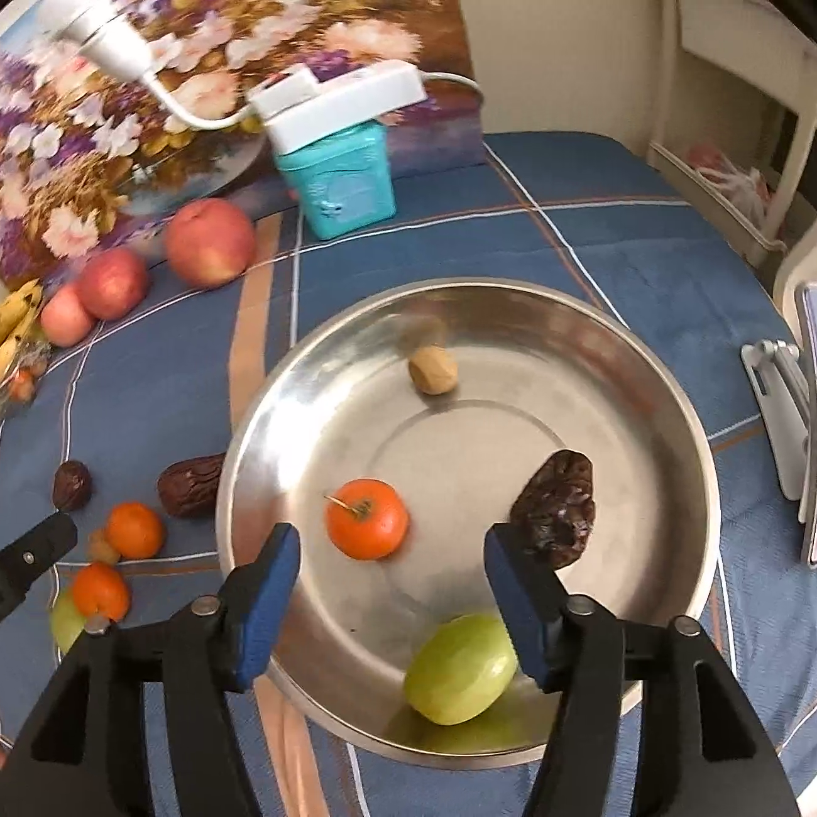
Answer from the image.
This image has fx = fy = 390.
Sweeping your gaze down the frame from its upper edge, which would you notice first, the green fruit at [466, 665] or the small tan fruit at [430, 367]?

The small tan fruit

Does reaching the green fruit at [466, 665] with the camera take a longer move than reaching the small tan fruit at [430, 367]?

No

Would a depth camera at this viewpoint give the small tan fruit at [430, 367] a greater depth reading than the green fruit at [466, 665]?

Yes

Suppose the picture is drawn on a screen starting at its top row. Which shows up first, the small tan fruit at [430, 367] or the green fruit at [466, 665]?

The small tan fruit

